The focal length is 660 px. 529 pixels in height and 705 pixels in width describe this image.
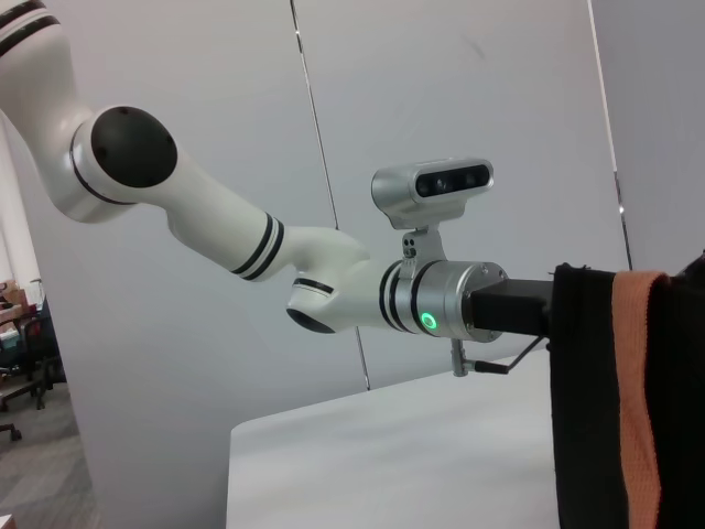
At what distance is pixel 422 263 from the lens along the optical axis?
0.52 meters

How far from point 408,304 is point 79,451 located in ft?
9.98

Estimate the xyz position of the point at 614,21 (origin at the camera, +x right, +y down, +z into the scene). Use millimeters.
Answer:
(346, -333, 918)

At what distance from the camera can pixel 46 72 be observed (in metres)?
0.47

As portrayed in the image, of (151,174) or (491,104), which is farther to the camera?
(491,104)

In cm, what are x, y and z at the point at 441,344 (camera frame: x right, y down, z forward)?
(11.6, 11.3, 95.9)

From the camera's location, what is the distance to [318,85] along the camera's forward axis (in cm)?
90.5

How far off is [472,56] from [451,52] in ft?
0.10

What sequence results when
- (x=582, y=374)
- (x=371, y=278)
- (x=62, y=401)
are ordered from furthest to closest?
(x=62, y=401) → (x=371, y=278) → (x=582, y=374)

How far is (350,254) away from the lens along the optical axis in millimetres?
596

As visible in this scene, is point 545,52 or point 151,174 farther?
point 545,52

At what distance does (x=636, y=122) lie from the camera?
91.5 centimetres

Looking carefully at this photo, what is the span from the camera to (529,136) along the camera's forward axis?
0.96 meters

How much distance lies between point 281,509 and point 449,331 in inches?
9.71

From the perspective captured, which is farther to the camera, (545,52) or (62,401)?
(62,401)

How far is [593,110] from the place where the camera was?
97.1cm

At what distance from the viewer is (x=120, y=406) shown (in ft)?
2.93

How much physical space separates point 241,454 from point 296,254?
0.984ft

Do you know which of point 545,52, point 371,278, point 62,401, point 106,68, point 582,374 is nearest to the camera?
point 582,374

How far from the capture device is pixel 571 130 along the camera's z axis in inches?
38.10

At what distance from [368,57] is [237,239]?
46.2 cm

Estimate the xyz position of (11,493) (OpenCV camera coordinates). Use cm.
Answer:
(-143.1, 93.4, 276.1)

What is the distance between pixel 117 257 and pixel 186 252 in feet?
0.29
